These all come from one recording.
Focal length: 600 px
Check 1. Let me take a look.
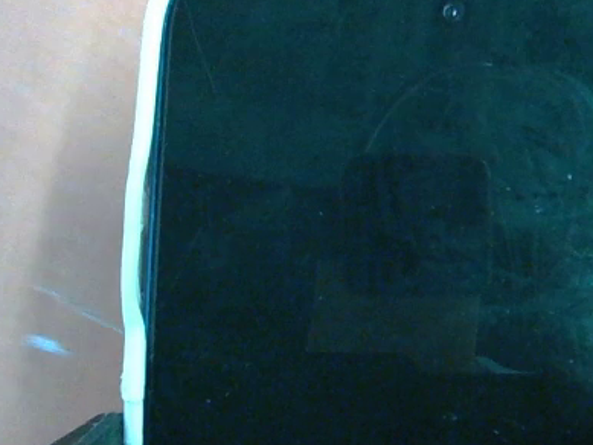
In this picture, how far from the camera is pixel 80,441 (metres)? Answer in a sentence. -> The depth of pixel 80,441 is 0.079 m.
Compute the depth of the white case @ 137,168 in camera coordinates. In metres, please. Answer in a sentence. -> Relative to the camera, the white case @ 137,168 sits at a depth of 0.087 m.
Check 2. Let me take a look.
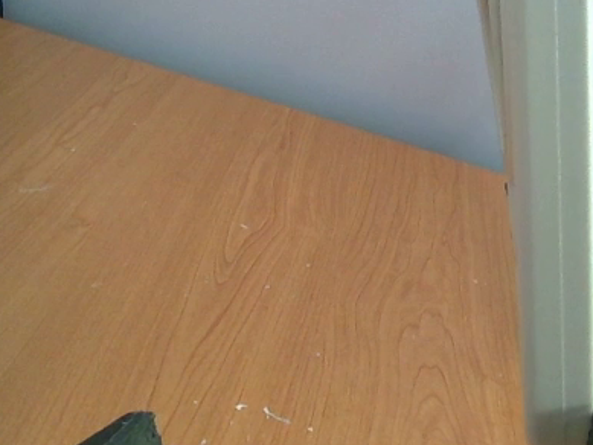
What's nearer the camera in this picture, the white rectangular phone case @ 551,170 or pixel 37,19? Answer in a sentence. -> When the white rectangular phone case @ 551,170 and pixel 37,19 are compared by distance to the camera, the closer is the white rectangular phone case @ 551,170.
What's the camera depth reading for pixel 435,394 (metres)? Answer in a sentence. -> From the lens, pixel 435,394 is about 0.439 m away.
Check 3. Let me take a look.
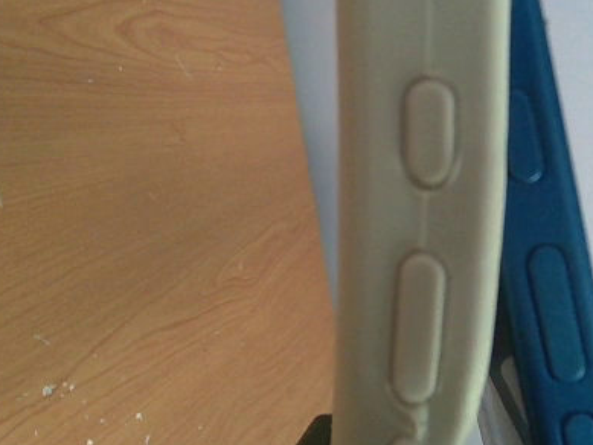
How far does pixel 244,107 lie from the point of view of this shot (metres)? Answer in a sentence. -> The image puts pixel 244,107 at a depth of 0.590 m.
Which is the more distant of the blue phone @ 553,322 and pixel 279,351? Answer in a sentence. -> When the blue phone @ 553,322 and pixel 279,351 are compared by camera distance, the farther is pixel 279,351.
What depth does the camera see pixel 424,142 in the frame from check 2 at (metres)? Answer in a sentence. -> The camera sees pixel 424,142 in the frame from check 2 at a depth of 0.770 m.
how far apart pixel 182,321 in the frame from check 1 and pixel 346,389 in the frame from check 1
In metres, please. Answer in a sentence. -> The 3D distance between pixel 182,321 in the frame from check 1 and pixel 346,389 in the frame from check 1 comes to 0.025 m.
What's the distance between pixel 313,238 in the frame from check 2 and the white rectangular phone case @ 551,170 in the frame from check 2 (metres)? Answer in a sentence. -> The distance from pixel 313,238 in the frame from check 2 to the white rectangular phone case @ 551,170 in the frame from check 2 is 0.471 m.
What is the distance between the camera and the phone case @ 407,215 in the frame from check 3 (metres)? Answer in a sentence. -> From the lens, the phone case @ 407,215 in the frame from check 3 is about 0.050 m away.
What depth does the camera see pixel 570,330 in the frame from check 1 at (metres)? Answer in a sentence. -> Pixel 570,330 in the frame from check 1 lies at roughly 0.078 m from the camera.
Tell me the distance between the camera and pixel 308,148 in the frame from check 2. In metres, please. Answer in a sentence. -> From the lens, pixel 308,148 in the frame from check 2 is about 0.671 m away.
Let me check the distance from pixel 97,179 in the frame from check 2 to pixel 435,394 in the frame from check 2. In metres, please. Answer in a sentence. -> The distance separating pixel 97,179 in the frame from check 2 and pixel 435,394 in the frame from check 2 is roughly 0.345 m.
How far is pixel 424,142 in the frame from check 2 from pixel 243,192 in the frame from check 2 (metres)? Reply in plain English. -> Straight-line distance, pixel 424,142 in the frame from check 2 to pixel 243,192 in the frame from check 2: 0.296 m.
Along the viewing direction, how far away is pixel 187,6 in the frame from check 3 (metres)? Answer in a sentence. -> Pixel 187,6 in the frame from check 3 sits 0.505 m from the camera.
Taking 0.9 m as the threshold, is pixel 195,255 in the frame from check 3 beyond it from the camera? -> No.
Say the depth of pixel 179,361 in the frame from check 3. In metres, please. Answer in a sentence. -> Pixel 179,361 in the frame from check 3 is at a depth of 0.429 m.
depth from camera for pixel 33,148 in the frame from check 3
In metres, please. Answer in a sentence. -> The camera's distance to pixel 33,148 in the frame from check 3 comes out to 0.326 m.
